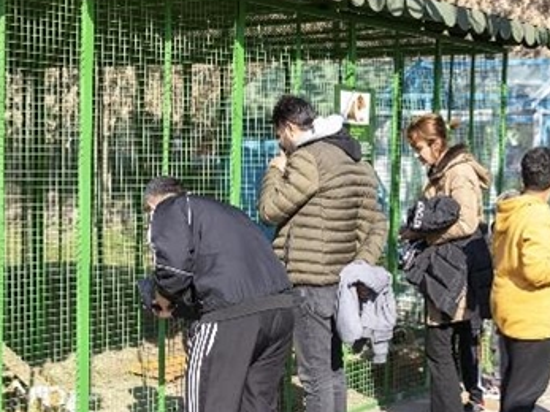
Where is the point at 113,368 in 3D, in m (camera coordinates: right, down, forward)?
(-1.07, 1.07, 6.52)

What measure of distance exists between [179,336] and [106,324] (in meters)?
0.46

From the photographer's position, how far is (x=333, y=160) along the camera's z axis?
17.3 ft

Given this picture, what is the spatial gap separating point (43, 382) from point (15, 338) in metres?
0.38

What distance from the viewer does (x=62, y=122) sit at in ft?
19.6

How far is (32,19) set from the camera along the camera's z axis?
196 inches

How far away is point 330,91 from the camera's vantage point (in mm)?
7133

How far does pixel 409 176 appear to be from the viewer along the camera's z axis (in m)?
8.86

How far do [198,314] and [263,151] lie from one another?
219 cm

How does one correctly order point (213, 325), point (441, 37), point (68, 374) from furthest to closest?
point (441, 37)
point (68, 374)
point (213, 325)

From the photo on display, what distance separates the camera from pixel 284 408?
254 inches

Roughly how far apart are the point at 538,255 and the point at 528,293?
234 millimetres

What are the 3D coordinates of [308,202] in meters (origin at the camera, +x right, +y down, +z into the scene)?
(0.17, -0.02, 5.25)

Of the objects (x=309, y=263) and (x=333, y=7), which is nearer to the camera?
(x=309, y=263)

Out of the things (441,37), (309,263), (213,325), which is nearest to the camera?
(213,325)

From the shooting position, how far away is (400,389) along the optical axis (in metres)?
7.57

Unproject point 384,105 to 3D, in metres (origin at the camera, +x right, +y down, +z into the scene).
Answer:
(0.81, -0.75, 7.45)

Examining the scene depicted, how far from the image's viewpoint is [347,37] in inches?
270

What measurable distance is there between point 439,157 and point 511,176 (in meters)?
5.81

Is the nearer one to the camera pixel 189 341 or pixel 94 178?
pixel 189 341

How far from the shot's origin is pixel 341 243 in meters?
5.35

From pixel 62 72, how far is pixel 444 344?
282 cm
